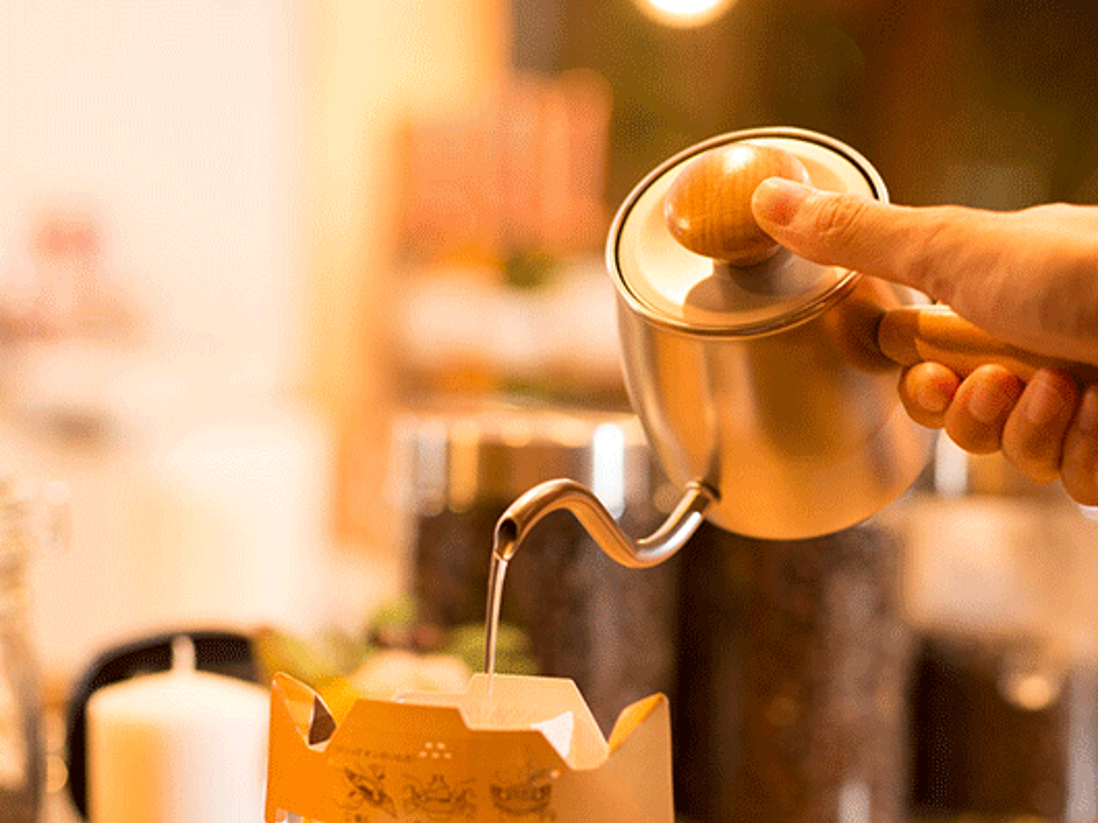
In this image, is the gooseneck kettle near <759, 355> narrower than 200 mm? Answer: Yes.
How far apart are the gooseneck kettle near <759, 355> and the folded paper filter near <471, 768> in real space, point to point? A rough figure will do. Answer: 144 mm.
